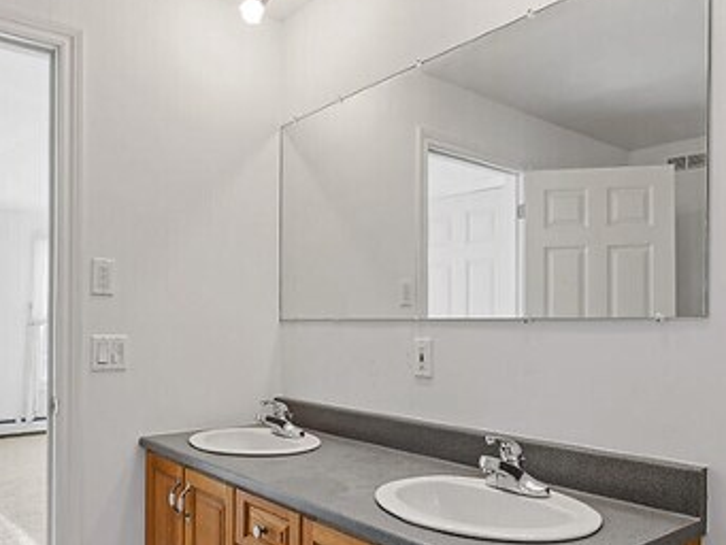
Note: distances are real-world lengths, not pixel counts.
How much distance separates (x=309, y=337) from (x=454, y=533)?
134 centimetres

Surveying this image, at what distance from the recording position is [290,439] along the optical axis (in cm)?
218

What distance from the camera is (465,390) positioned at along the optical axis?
72.5 inches

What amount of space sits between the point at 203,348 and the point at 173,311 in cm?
17

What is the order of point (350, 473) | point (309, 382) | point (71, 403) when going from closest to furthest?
1. point (350, 473)
2. point (71, 403)
3. point (309, 382)

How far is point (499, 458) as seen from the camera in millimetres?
1554

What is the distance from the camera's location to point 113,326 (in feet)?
7.02

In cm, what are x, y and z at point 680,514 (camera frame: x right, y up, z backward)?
(66, -51, -133)

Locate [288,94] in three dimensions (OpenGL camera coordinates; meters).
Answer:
(-0.29, 0.69, -2.63)

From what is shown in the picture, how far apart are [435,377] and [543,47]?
95 cm

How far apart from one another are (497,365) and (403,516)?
23.7 inches

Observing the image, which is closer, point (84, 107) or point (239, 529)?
point (239, 529)

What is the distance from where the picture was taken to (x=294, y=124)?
256 centimetres

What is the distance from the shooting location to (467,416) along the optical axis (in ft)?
5.98

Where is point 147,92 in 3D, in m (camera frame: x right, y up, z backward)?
(-0.74, 0.61, -2.29)

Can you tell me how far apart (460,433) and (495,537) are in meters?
0.64

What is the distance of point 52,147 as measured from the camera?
2.14 m

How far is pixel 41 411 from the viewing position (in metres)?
6.97

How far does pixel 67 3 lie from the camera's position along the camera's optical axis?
2.14 metres

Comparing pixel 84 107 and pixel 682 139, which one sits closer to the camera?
pixel 682 139

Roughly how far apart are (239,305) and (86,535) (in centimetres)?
94

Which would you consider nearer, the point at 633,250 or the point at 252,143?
the point at 633,250

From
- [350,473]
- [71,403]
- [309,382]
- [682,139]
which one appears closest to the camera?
[682,139]
